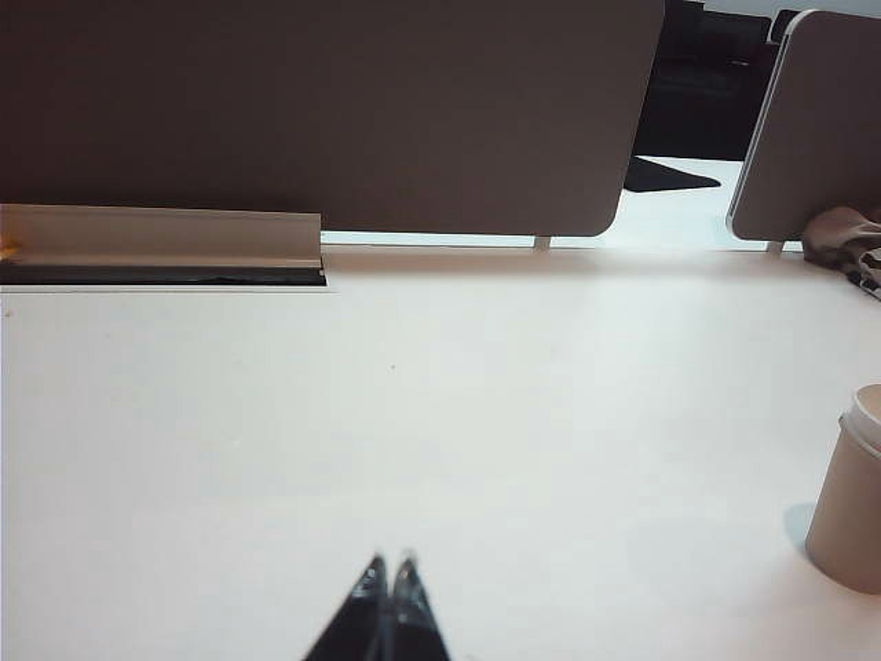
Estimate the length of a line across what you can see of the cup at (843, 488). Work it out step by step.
Real size ~ 10.7 cm
Edges: (843, 415), (843, 584)
Size in the image = 584 - 415 = 169 px
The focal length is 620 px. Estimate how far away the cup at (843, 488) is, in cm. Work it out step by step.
Distance from the camera = focal length * real size / size in the image = 620 * 10.7 / 169 = 39.3 cm
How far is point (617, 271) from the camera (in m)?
0.849
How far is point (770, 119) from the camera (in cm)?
88.7
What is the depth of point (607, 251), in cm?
92.6
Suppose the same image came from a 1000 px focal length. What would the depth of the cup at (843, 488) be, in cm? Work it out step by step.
Distance from the camera = focal length * real size / size in the image = 1000 * 10.7 / 169 = 63.3 cm
